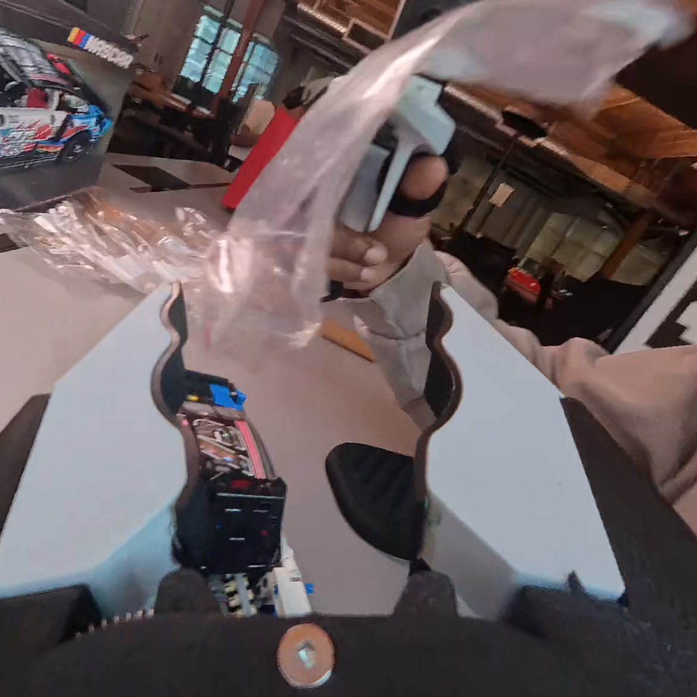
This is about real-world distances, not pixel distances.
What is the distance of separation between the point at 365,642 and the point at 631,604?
34 millimetres

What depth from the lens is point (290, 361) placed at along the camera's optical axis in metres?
0.622

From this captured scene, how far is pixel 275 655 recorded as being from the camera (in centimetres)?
5.1

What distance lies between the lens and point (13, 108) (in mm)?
492

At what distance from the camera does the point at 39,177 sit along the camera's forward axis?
0.569 m

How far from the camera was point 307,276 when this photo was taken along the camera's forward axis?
160 mm

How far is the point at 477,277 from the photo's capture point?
4.631m

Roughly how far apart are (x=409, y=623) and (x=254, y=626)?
1.7 cm

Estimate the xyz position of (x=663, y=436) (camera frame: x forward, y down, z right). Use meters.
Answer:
(0.398, 0.066, 0.240)

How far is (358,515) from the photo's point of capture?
1.314 ft

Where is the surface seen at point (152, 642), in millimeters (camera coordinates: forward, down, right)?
(51, 31, -21)

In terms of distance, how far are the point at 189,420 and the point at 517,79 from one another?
0.825 ft

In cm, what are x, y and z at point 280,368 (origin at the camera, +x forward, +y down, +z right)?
(59.2, 2.3, -9.0)

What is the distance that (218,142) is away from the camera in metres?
3.110

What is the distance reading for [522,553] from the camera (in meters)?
0.068
